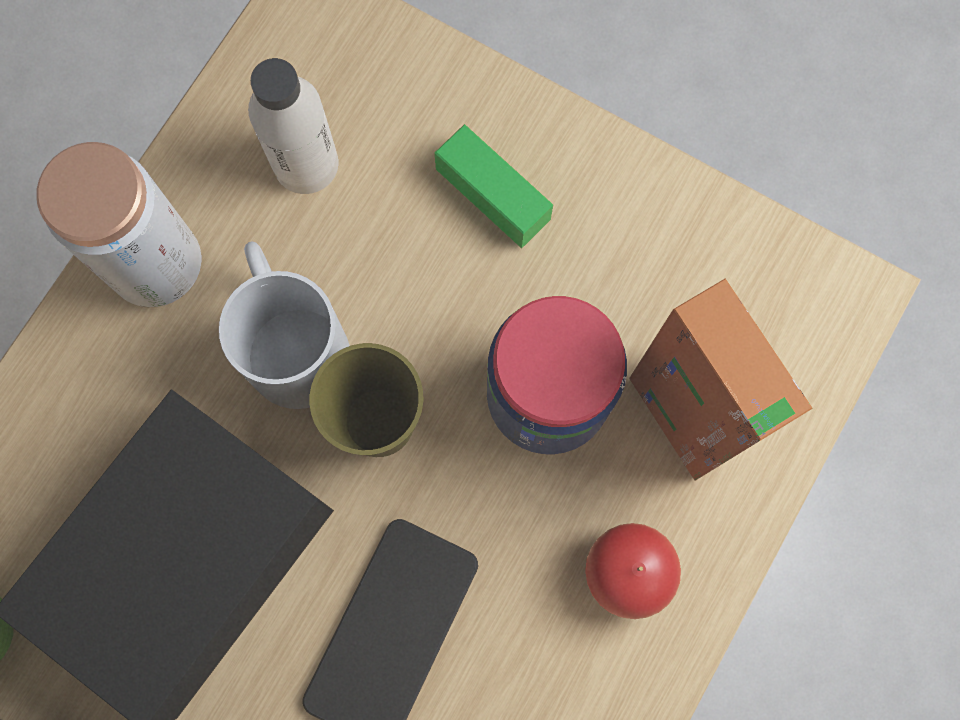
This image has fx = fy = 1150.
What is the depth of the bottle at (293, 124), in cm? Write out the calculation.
Actual span ≈ 4.7 cm
Edges: (257, 136), (324, 114)
Span in the image = √((324 − 257)² + (136 − 114)²) = 71 px
Depth = focal length × actual span / span in the image = 1150 × 4.7 / 71 = 76.1 cm
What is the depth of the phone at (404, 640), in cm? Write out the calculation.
Actual span ≈ 6.9 cm
Edges: (346, 611), (436, 656)
Span in the image = √((436 − 346)² + (656 − 611)²) = 101 px
Depth = focal length × actual span / span in the image = 1150 × 6.9 / 101 = 78.6 cm
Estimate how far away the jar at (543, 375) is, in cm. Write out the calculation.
Actual span ≈ 8.7 cm
Edges: (487, 375), (626, 375)
Span in the image = 626 − 487 = 139 px
Depth = focal length × actual span / span in the image = 1150 × 8.7 / 139 = 72.0 cm
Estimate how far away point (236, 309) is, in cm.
76.5
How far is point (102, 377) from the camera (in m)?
0.83
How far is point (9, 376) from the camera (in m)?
0.83
